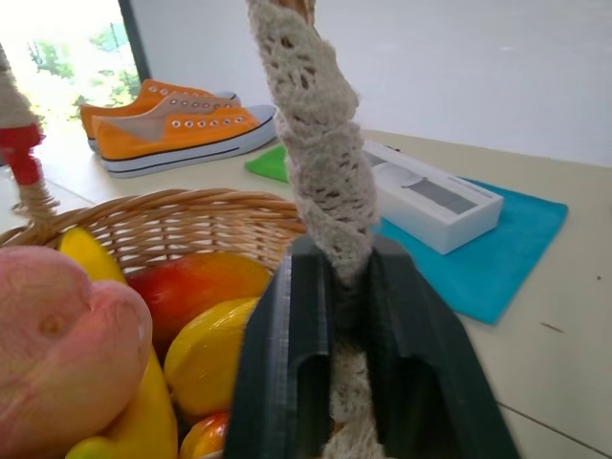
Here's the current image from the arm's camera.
<question>For this image, determine the depth of the handle seen at (319, 183). Measure in metres. Digits only.</question>
<answer>0.071</answer>
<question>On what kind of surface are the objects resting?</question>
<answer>The objects are resting on a pale, flat tabletop.</answer>
<question>What is the distance between the camera and the point at (264, 61), in metres? Digits only.</question>
<answer>0.067</answer>
<question>ok so the point at (426, 228) and the point at (61, 341), which one is further away from the camera in this shot</question>
<answer>point at (426, 228)</answer>
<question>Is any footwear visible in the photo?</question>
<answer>Yes, footwear is visible.</answer>
<question>Say how far the point at (56, 368) is from the handle seen at (319, 183). Measure in metres. Digits only.</question>
<answer>0.105</answer>
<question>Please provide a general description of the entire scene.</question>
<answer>A wicker basket holding what appear to be several fruits stands in the foreground, with a lace-wrapped handle and dark gripper fingers in front of it. Behind it, a pair of orange shoes and a white box-shaped object on blue and green material rest on a pale surface. A plain white wall forms the background, and a bright window is visible at the upper left.</answer>
